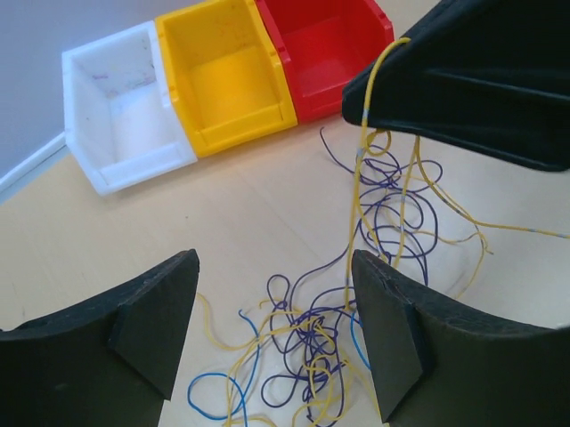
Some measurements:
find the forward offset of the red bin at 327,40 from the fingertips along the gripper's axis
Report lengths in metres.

About 0.394 metres.

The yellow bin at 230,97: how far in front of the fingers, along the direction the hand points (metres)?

About 0.327 metres.

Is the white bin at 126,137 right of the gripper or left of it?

Left.

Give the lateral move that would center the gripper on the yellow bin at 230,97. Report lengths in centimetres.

Left by 6.8 centimetres.

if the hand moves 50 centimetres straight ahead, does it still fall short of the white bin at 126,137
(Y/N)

N.

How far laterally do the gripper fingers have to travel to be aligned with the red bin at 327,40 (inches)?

Right by 2.4 inches.

